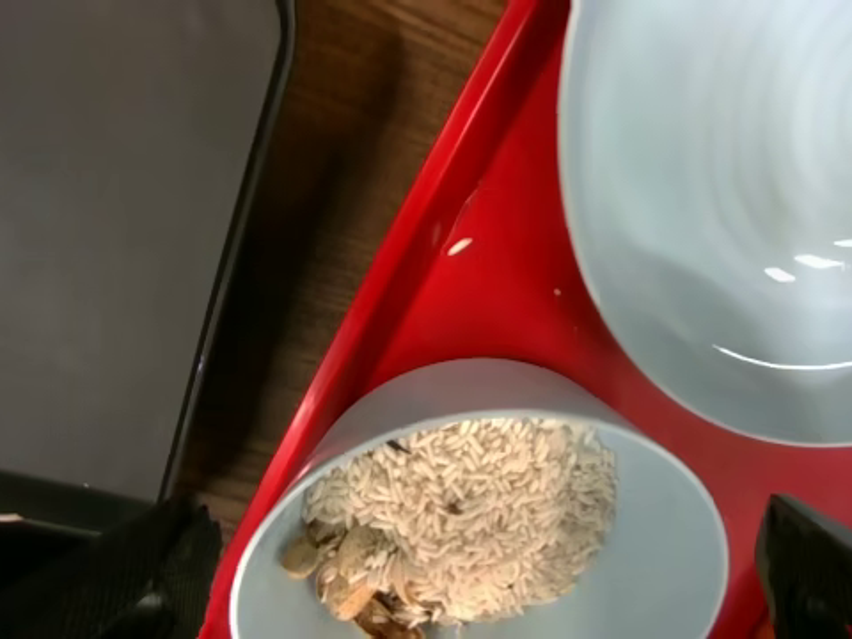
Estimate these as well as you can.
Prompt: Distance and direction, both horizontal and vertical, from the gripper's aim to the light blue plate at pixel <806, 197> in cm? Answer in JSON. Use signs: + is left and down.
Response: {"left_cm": -8.7, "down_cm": -3.4}

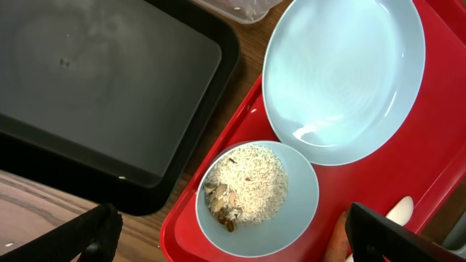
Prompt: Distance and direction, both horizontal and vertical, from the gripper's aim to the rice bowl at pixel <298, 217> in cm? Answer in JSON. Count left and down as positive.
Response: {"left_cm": -7.0, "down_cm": 11.8}

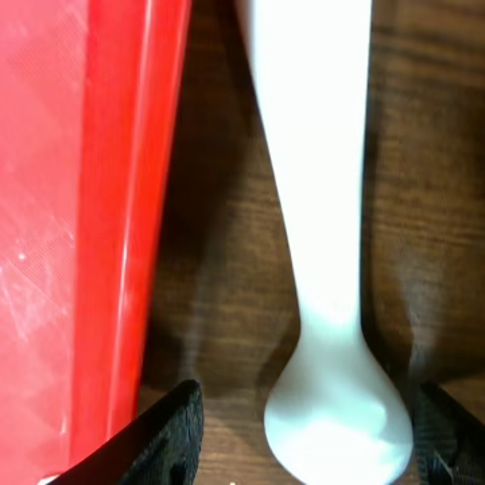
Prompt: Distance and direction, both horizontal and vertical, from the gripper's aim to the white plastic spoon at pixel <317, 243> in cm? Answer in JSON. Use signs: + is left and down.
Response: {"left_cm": -0.2, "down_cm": -3.7}

